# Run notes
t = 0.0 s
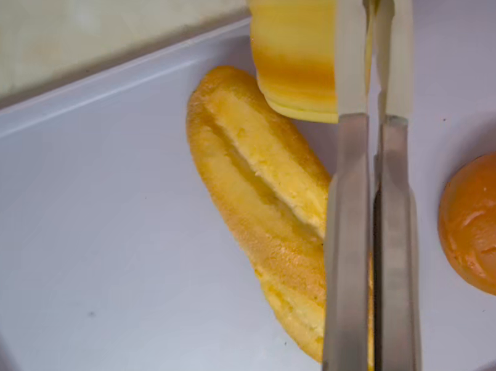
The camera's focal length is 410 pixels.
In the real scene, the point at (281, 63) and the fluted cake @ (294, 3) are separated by 2.3 centimeters, point to point.
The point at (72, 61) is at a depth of 28.0 centimeters.
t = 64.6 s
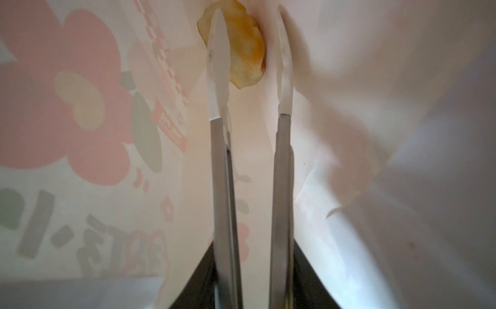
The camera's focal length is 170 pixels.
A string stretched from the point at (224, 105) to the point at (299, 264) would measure 8.2 centimeters.
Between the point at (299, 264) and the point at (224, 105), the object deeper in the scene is the point at (224, 105).
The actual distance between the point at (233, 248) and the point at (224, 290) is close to 1.4 centimeters.
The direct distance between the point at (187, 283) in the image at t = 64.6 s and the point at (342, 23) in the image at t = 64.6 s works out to 11.2 centimeters.
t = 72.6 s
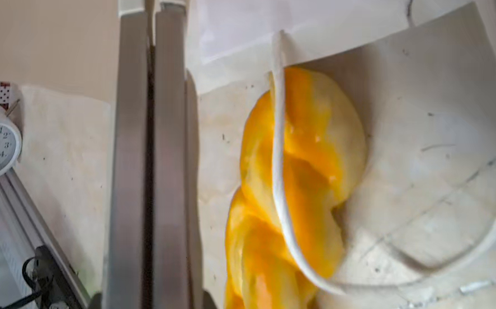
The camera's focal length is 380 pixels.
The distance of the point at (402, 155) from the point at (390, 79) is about 2.7 centimeters.
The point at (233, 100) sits 20.6 centimeters from the camera.
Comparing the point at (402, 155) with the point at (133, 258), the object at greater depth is the point at (402, 155).
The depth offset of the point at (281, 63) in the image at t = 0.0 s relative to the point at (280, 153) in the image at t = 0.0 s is -3.3 centimeters.
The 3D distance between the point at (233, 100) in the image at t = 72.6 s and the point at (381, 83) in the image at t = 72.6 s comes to 7.2 centimeters.
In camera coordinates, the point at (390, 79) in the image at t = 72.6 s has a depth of 15.9 centimeters.
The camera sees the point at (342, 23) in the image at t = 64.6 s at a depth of 6.9 centimeters.
